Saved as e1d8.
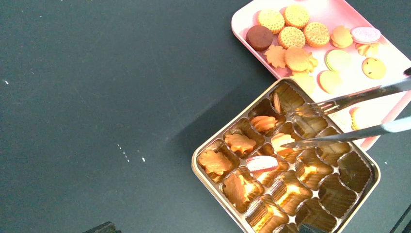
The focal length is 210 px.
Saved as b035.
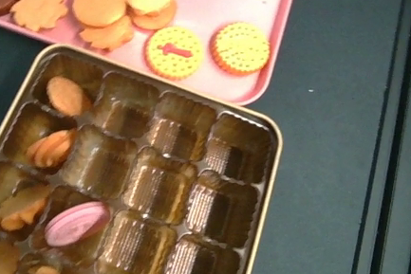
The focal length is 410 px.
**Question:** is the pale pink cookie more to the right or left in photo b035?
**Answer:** left

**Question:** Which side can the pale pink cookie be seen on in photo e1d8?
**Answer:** right

